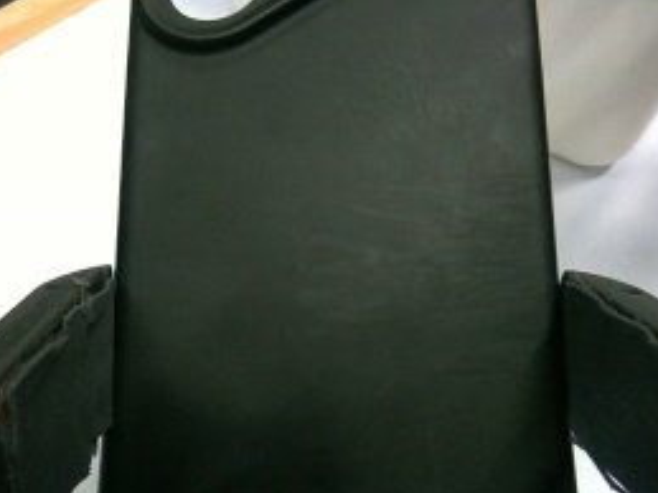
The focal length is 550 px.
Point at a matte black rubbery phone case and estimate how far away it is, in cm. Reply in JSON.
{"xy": [339, 440], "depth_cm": 9.3}
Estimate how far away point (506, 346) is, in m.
0.09
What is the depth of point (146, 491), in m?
0.09
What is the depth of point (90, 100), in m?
0.33
